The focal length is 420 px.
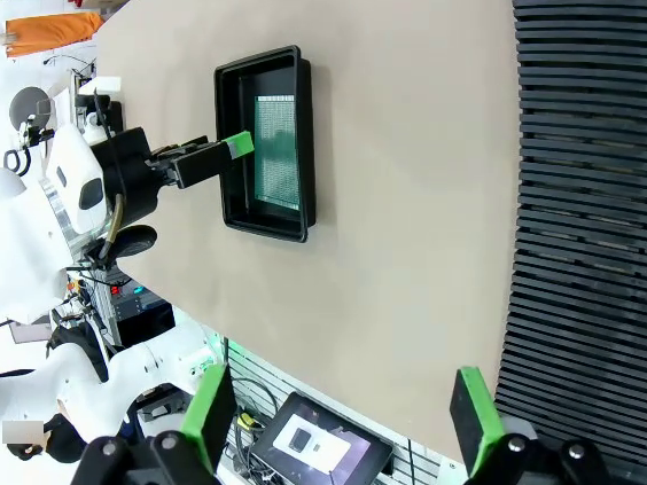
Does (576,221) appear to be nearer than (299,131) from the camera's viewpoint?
Yes

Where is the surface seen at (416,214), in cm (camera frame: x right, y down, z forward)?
(7.8, -2.3, 33.6)

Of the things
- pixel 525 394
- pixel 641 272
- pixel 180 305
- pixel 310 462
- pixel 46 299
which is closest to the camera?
pixel 641 272

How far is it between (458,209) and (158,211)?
549mm

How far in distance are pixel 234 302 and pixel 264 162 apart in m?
0.222

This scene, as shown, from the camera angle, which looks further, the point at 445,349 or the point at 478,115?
the point at 445,349

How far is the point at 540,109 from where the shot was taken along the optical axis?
227 millimetres

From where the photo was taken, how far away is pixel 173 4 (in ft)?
1.715

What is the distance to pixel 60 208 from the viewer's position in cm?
29.9

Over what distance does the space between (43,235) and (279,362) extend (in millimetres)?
347

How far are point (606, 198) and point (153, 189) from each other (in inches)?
15.04

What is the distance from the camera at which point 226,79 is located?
43.9 centimetres

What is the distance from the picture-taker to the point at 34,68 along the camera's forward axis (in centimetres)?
250.1

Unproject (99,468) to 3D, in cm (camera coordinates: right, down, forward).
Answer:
(-5.6, 5.5, 8.0)

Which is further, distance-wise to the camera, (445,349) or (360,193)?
(360,193)

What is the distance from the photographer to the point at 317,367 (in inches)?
18.87

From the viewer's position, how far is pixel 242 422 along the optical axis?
90.5 cm

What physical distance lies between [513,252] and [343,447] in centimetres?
51.4

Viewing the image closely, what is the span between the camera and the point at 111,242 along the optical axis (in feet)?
1.111

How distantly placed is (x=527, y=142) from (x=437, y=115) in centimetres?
8.3

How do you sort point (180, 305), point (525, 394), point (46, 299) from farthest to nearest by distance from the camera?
point (180, 305)
point (46, 299)
point (525, 394)

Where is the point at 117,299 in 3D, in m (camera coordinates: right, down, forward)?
(-1.053, 0.282, 1.900)

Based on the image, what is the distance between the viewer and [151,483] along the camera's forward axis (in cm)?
8.9
